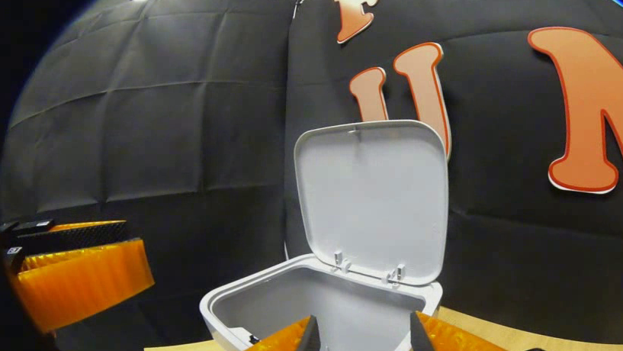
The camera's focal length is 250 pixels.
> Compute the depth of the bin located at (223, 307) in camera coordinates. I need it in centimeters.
About 22.0 cm from the camera.
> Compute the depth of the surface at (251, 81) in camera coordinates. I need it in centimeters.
About 82.4 cm from the camera.
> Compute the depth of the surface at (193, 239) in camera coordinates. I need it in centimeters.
About 84.5 cm from the camera.
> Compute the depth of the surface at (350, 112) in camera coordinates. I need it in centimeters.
About 62.7 cm from the camera.
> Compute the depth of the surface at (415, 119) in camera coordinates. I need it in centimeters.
About 44.9 cm from the camera.
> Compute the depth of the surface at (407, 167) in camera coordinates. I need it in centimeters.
About 22.5 cm from the camera.
